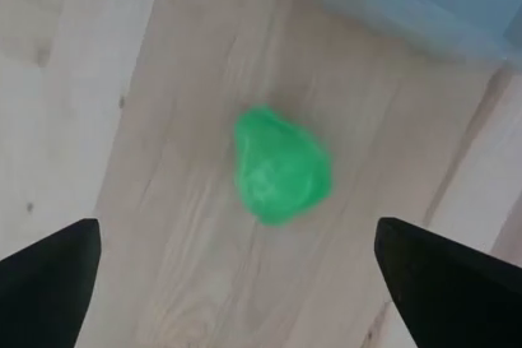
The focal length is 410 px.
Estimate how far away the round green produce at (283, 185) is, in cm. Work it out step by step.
True size ≈ 5.3 cm
Edges: (282, 119), (284, 223)
Size in pixels = √((284 − 282)² + (223 − 119)²) = 104 px
Depth = focal length × true size ÷ size in pixels = 410 × 5.3 ÷ 104 = 20.9 cm
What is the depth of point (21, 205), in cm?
24.2
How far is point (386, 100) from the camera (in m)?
0.23
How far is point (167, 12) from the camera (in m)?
0.22
